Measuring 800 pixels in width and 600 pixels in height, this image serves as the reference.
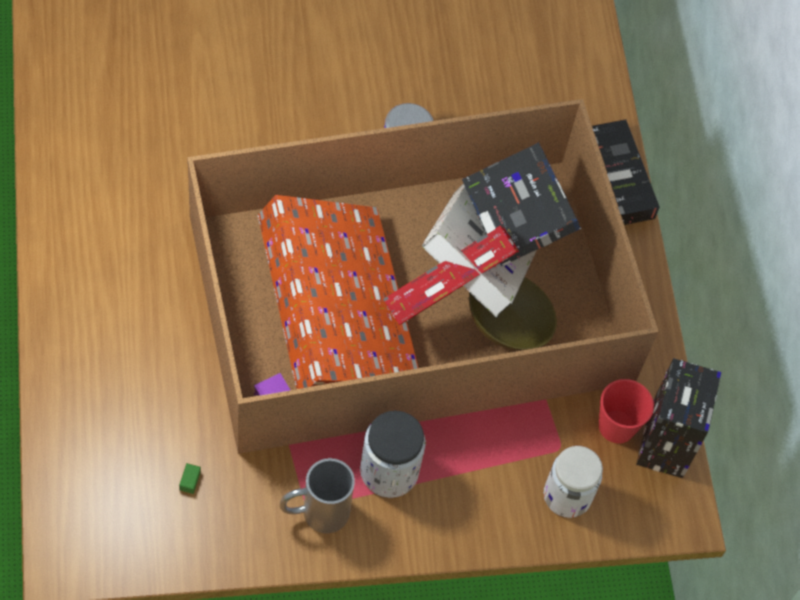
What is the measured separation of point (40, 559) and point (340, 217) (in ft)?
2.167

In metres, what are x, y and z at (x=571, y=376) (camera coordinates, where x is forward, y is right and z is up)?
(2.683, 0.248, -0.111)

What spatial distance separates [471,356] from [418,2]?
25.80 inches

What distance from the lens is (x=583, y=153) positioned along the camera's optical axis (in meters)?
2.809

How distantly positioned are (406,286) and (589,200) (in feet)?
1.161

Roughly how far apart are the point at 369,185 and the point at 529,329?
13.36 inches

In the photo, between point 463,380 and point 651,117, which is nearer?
point 463,380

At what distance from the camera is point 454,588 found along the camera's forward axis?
3511 mm

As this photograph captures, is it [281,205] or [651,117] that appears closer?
[281,205]

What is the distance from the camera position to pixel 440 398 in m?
2.646

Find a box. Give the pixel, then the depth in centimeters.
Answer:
(450, 275), 263.4 centimeters

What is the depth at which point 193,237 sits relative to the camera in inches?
110.95

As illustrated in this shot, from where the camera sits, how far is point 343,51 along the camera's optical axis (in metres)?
3.003

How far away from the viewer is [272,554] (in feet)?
8.496

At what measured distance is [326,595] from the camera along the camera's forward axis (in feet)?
11.430

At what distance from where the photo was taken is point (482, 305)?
2.759 m

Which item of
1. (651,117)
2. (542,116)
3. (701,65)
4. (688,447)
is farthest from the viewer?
(651,117)

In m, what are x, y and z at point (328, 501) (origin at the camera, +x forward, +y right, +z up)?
(2.513, -0.097, -0.273)
